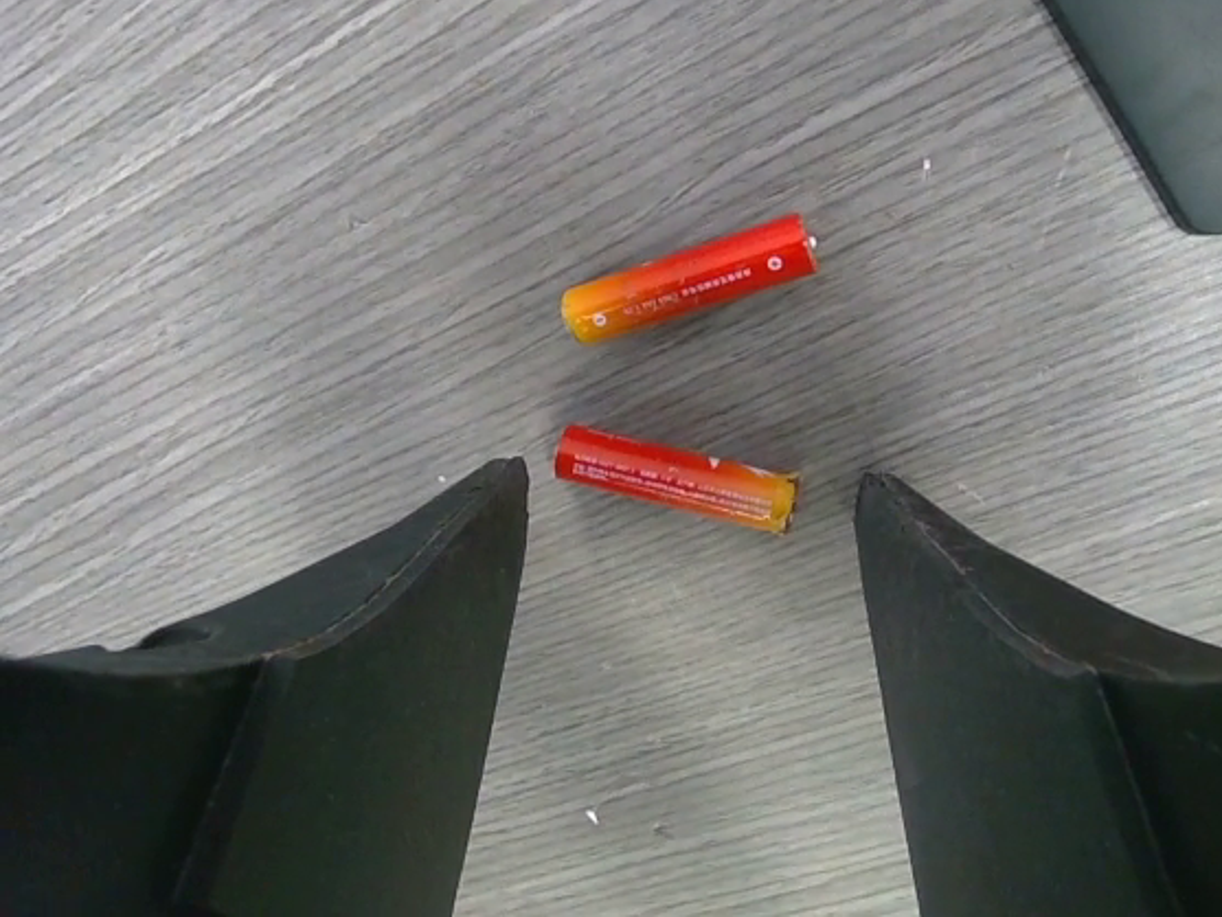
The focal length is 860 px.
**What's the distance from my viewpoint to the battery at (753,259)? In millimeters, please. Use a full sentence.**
Along the camera's viewing axis, the battery at (753,259) is 136 millimeters out.

